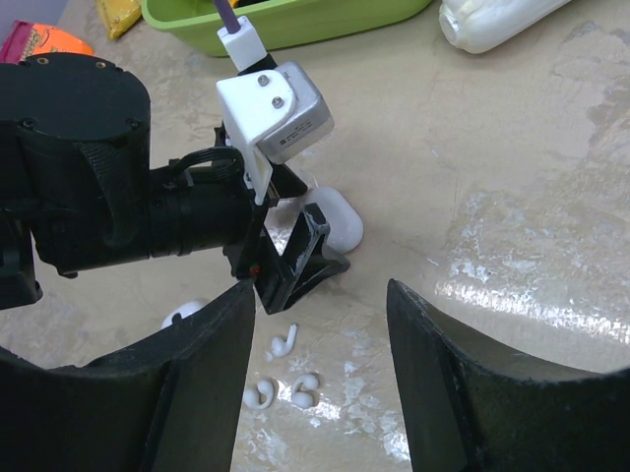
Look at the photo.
pixel (350,343) depth estimate: 33 cm.
pixel (541,249) depth estimate: 29 cm.
pixel (541,333) depth estimate: 28 cm.
pixel (96,138) depth estimate: 15 cm.
pixel (476,233) depth estimate: 31 cm.
pixel (431,180) depth estimate: 34 cm.
distance camera to pixel (270,269): 27 cm.
pixel (476,233) ↔ pixel (350,343) distance: 14 cm.
